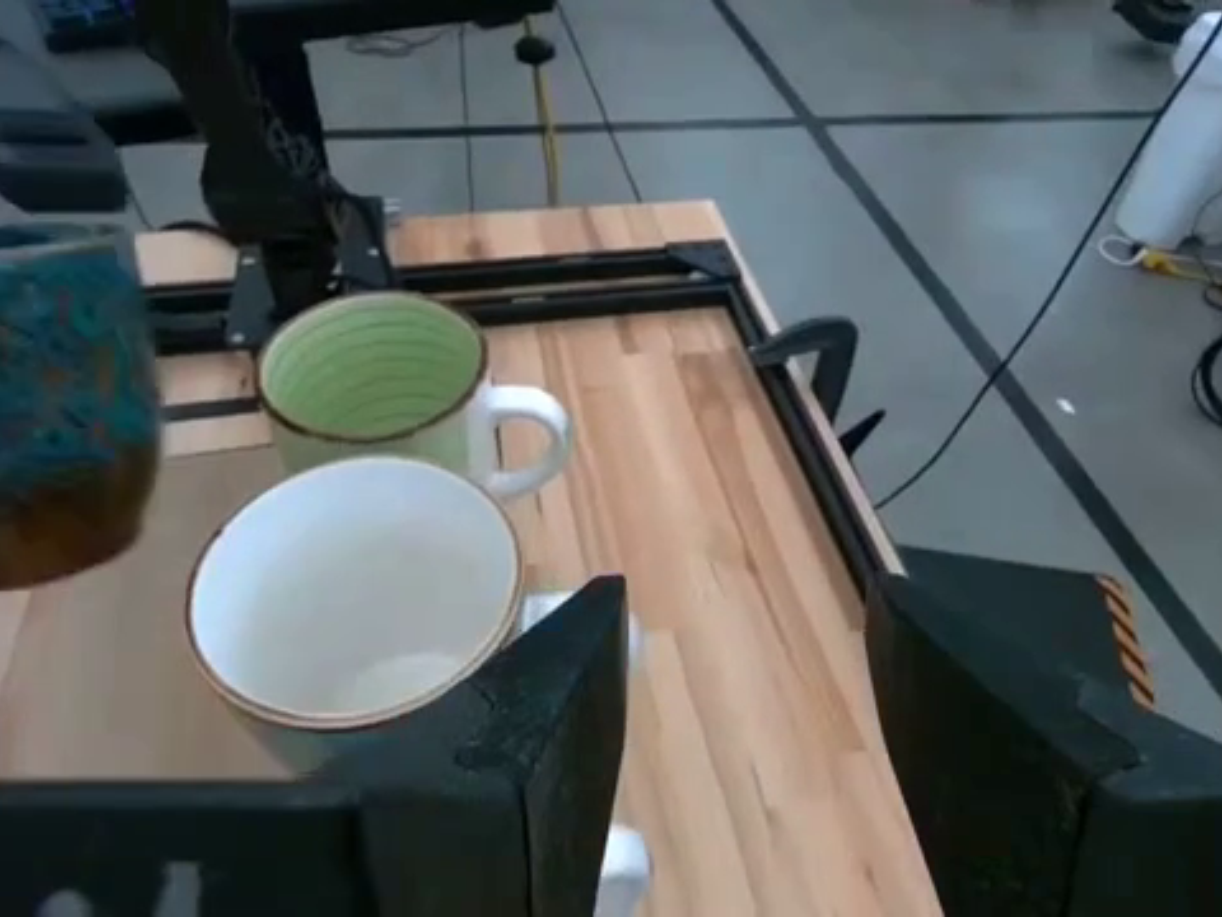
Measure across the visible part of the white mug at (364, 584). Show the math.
Physical span ≈ 9.2 cm
Opposite edges: (212, 687), (491, 500)
Apparent span = √((491 - 212)² + (687 - 500)²) = 336 px
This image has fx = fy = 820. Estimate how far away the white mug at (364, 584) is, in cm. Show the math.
Distance = focal length × physical span / apparent span = 820 × 9.2 / 336 = 22.5 cm
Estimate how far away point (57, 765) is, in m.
0.444
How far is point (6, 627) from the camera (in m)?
0.495
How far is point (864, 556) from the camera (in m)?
0.584
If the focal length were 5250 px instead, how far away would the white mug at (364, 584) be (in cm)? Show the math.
Distance = focal length × physical span / apparent span = 5250 × 9.2 / 336 = 143.7 cm
